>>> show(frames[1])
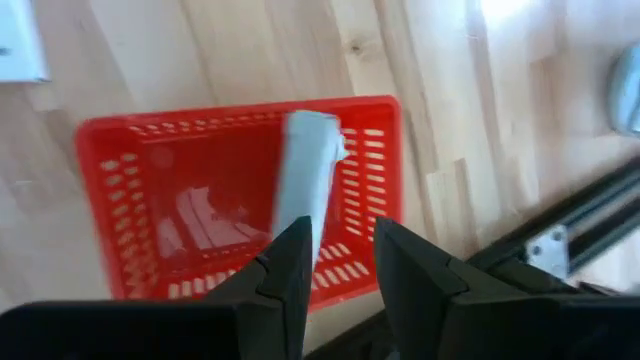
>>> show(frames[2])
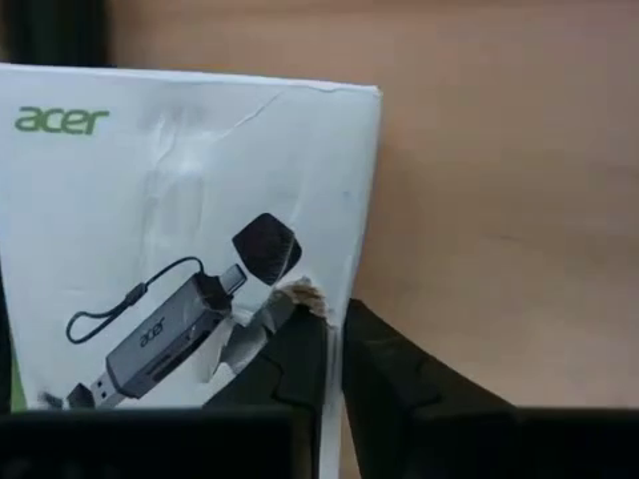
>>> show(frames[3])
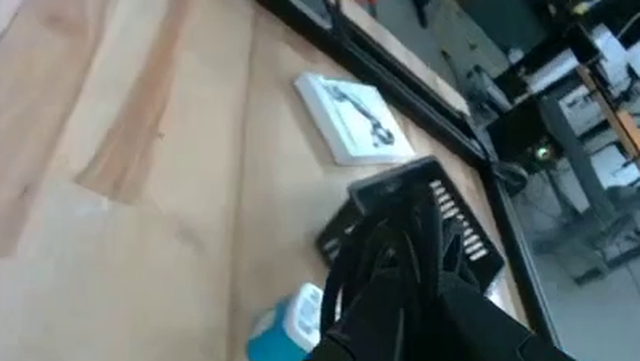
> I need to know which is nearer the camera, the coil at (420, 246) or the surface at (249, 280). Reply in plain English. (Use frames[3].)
Looking at the coil at (420, 246) and the surface at (249, 280), what sits nearer the lens is the coil at (420, 246).
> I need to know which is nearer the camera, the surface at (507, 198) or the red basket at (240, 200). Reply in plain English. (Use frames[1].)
Out of the surface at (507, 198) and the red basket at (240, 200), closest to the camera is the red basket at (240, 200).
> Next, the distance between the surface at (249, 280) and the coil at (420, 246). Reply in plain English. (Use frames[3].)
A straight line from the surface at (249, 280) to the coil at (420, 246) would be 19.9 centimetres long.
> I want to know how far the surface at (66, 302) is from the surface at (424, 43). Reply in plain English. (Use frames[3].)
As the crow flies, the surface at (66, 302) to the surface at (424, 43) is 391.3 centimetres.
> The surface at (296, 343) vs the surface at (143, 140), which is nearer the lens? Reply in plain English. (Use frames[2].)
The surface at (296, 343) and the surface at (143, 140) differ in depth, and the closer of them is the surface at (296, 343).
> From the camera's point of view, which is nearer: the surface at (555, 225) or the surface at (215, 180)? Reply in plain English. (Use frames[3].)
Of the two, the surface at (555, 225) and the surface at (215, 180), the one nearest the camera is the surface at (215, 180).
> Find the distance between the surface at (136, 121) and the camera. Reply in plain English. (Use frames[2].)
The distance between the camera and the surface at (136, 121) comes out to 9.8 centimetres.
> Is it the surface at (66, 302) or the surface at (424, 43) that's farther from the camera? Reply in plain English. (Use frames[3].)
Ranking the surface at (66, 302) and the surface at (424, 43) by depth, the farther comes out as the surface at (424, 43).
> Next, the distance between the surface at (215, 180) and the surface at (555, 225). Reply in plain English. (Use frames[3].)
The surface at (215, 180) and the surface at (555, 225) are 366.1 centimetres apart.
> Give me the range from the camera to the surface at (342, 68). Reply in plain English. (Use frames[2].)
The distance from the camera to the surface at (342, 68) is 15.4 centimetres.
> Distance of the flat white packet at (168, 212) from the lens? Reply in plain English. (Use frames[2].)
The flat white packet at (168, 212) appears at a camera distance of 10.1 centimetres.
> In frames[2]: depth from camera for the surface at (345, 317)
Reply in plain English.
The estimated depth of the surface at (345, 317) from the camera is 9.3 centimetres.
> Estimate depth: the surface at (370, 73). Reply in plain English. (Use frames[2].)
Looking through the camera, the surface at (370, 73) is about 14.9 centimetres away.
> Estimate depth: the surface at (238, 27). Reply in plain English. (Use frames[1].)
The estimated depth of the surface at (238, 27) from the camera is 17.4 centimetres.
